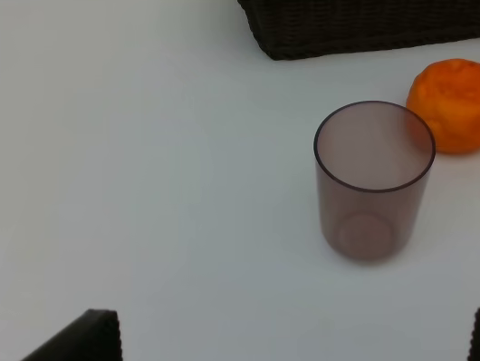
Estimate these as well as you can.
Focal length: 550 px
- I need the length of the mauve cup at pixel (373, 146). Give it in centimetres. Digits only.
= 10.9
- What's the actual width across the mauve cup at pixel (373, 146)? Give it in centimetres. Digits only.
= 6.3
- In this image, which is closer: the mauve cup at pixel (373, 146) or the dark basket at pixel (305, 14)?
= mauve cup
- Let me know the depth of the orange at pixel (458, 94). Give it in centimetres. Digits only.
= 41.7
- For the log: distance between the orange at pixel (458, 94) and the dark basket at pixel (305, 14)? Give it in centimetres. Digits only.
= 14.6
